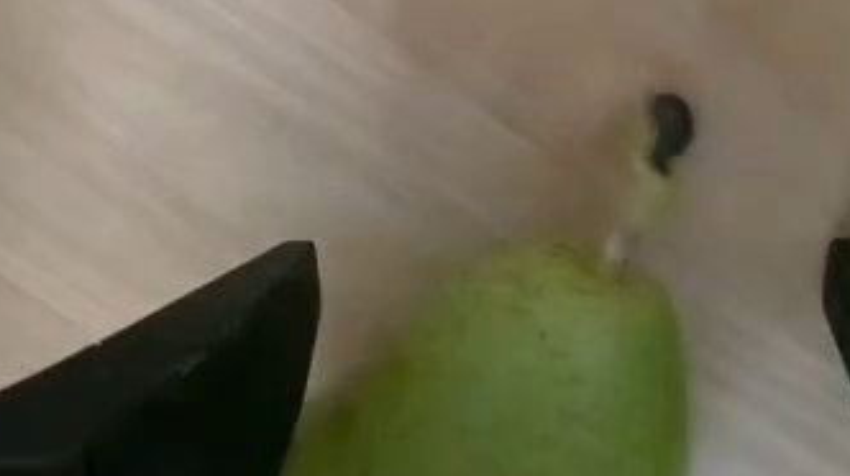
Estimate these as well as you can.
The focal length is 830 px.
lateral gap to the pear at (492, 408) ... Left 1.1 cm.
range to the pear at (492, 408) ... 8.5 cm.
